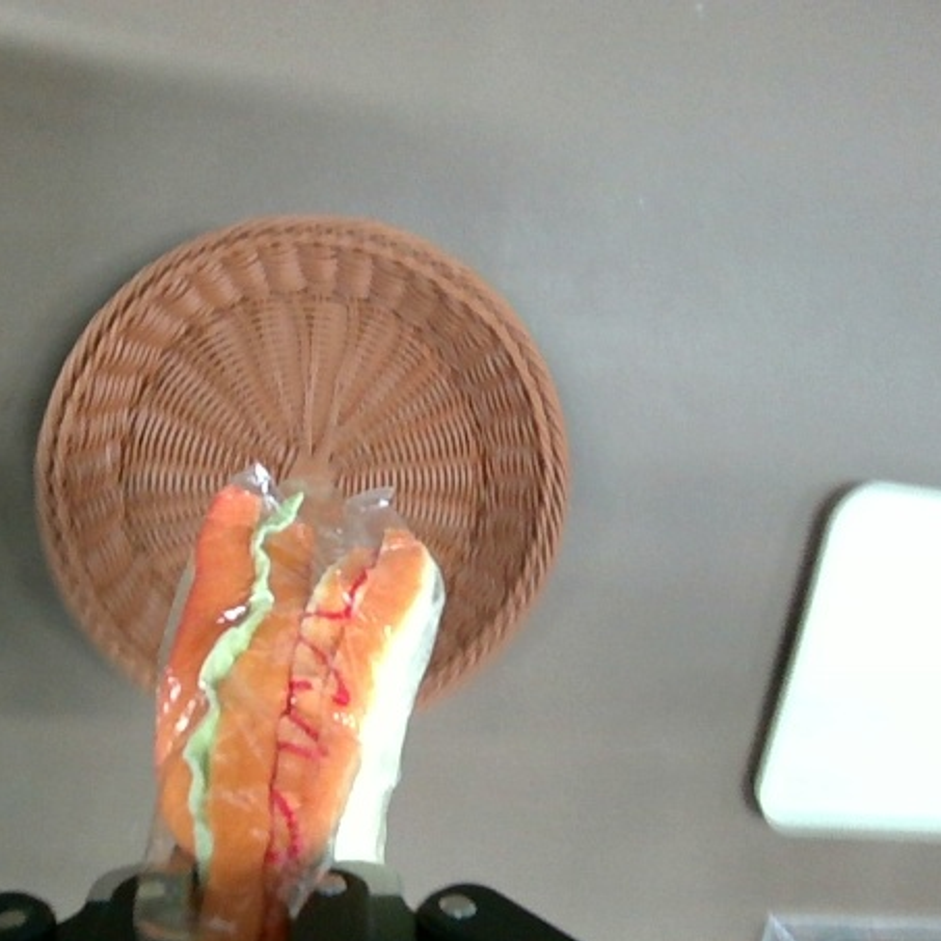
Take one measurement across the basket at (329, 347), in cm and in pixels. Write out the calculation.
Physical size ≈ 28.7 cm
Opposite edges: (40, 441), (565, 469)
Size in pixels = √((565 − 40)² + (469 − 441)²) = 526 px
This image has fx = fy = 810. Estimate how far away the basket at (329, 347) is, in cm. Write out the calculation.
Distance = focal length × physical size ÷ size in pixels = 810 × 28.7 ÷ 526 = 44.2 cm
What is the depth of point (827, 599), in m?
0.563
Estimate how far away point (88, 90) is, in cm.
42.7
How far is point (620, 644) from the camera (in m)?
0.551
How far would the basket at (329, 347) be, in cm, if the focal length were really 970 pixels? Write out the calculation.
Distance = focal length × physical size ÷ size in pixels = 970 × 28.7 ÷ 526 = 52.9 cm
